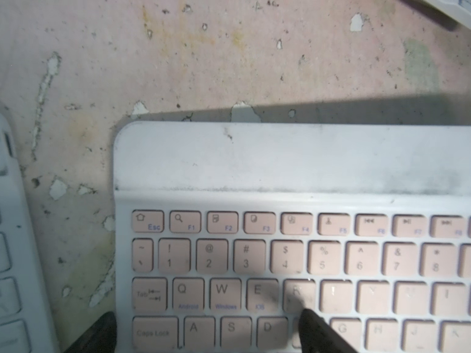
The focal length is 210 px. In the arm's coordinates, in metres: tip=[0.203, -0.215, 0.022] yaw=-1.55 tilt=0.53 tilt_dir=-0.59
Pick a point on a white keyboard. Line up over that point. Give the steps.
White keyboard: at (237, 247)
Where the gripper would land: (210, 307)
Offset right in the image ≈ 0.010 m
Offset up in the image ≈ 0.028 m
Image right, in the arm's axes = (cos(yaw), sin(yaw)) = (cos(-1.55), sin(-1.55)) = (0.021, -1.000)
Image up, in the arm's axes = (-sin(yaw), cos(yaw)) = (1.000, 0.021)
Move = offset right × image right + offset up × image up = 0.010 × (0.021, -1.000) + 0.028 × (1.000, 0.021) = (0.028, -0.009) m
Target = tip + move = (0.203, -0.215) + (0.028, -0.009) = (0.231, -0.224) m
Length of the move = √(0.028² + (-0.009)²) = 0.029 m
Lined up already (within 0.02 m)? 0.029 ≥ 0.02, so no
